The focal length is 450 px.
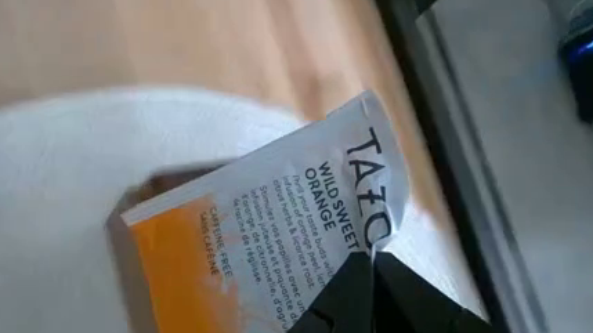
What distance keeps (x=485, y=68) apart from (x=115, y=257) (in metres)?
1.93

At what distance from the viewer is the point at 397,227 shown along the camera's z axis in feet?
0.37

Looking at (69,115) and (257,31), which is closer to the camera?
(69,115)

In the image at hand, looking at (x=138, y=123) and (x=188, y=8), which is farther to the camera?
(x=188, y=8)

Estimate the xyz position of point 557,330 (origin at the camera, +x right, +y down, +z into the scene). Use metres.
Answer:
(0.971, 0.612, 1.561)

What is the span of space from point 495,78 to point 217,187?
1975 mm

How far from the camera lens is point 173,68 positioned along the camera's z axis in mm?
237

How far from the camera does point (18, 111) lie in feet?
0.64

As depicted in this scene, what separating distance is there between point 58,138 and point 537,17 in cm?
254.0

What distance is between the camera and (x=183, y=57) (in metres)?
0.24

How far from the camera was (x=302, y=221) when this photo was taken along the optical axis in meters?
0.12

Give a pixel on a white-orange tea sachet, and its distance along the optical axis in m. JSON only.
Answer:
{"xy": [257, 242], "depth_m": 0.128}

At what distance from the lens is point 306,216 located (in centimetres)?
12.3

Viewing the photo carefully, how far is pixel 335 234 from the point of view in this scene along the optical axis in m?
0.12

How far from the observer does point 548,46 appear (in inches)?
86.40

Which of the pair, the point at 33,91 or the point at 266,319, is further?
the point at 33,91

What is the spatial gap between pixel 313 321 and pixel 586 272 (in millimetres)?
2123

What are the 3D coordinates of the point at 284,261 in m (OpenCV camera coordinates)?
(-0.003, 0.026, 0.123)
